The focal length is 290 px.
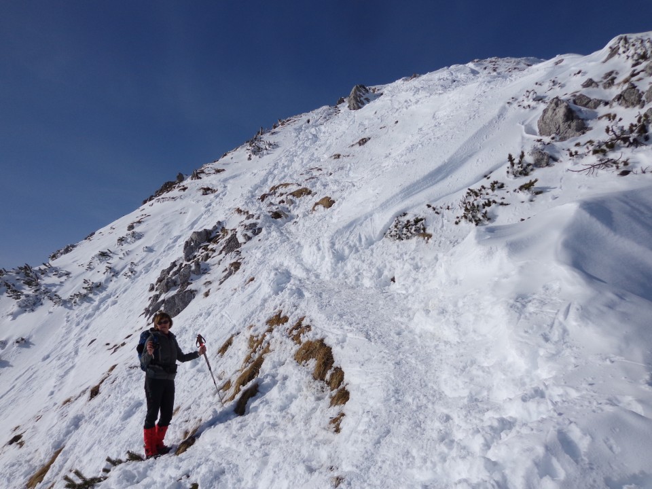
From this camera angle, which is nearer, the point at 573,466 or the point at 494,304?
the point at 573,466

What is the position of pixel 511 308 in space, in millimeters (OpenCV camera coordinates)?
(3189, 1106, 5070)

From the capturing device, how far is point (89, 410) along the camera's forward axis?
31.8ft

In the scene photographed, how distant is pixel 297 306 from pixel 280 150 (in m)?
32.1

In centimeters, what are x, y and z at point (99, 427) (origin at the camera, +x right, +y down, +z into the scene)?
(-646, 522, 840)

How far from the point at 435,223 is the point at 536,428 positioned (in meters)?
7.75

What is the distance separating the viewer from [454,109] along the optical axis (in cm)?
2031

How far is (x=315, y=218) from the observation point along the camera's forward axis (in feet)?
53.5

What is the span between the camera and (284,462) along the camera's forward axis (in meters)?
4.48

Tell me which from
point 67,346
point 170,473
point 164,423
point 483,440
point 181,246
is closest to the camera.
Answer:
point 483,440

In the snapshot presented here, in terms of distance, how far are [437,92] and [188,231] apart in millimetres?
26773

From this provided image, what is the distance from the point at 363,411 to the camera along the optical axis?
479cm

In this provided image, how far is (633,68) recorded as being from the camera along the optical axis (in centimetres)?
1127

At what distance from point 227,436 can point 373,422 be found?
2876mm

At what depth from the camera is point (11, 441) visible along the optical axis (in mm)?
10875

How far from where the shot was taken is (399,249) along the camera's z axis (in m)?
10.1

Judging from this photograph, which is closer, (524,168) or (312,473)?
(312,473)

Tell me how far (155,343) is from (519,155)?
1280 cm

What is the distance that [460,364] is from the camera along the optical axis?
504cm

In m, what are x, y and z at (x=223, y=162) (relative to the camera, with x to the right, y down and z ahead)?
(-15.17, -12.06, 43.38)

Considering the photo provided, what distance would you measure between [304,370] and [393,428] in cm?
262

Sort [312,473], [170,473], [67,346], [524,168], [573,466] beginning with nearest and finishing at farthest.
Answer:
[573,466], [312,473], [170,473], [524,168], [67,346]

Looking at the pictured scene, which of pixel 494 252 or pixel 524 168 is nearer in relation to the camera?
pixel 494 252
